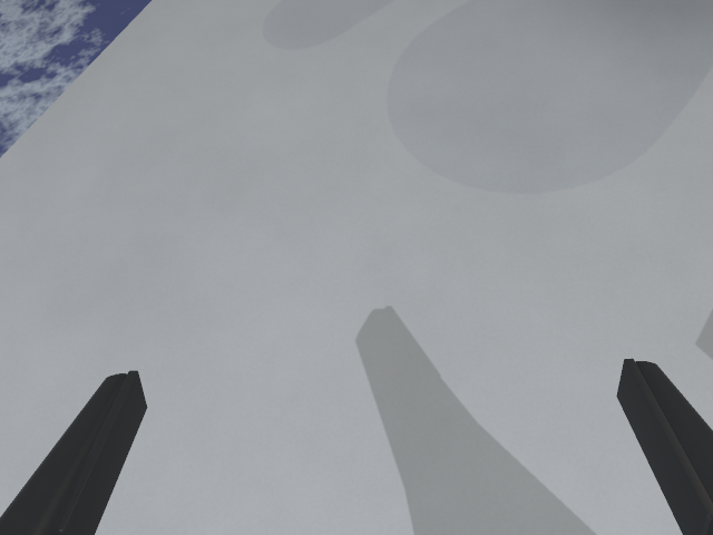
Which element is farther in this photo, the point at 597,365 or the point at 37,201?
the point at 37,201

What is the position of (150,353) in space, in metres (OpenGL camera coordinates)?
(-0.063, -0.027, -0.209)

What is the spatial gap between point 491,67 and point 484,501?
0.154 m

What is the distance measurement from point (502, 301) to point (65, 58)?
229 millimetres

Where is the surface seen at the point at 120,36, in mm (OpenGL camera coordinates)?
(-105, 103, -303)

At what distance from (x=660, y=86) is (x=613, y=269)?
0.246ft

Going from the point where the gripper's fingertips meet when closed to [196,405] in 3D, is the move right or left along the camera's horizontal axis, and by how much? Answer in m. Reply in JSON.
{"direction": "left", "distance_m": 0.051}

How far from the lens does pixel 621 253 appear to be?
19.4 centimetres

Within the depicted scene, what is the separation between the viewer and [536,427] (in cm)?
17.2

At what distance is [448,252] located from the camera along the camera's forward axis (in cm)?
20.6

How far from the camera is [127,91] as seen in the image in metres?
0.281

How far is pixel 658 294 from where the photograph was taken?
185 mm

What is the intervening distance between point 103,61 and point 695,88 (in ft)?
0.778

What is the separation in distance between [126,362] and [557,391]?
0.128 meters

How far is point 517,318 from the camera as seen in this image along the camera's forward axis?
0.190 m

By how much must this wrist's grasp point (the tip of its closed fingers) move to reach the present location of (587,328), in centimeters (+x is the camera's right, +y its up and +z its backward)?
(5.9, 0.5, -5.7)

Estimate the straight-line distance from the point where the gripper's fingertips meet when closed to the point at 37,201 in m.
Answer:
0.186

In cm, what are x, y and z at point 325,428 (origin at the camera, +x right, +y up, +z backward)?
(-0.8, -4.4, -18.4)

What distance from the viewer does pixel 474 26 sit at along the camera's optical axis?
0.259 metres

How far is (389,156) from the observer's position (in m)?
0.232

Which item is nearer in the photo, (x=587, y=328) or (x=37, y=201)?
(x=587, y=328)

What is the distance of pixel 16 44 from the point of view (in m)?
0.317

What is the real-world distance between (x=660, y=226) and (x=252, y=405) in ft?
0.425
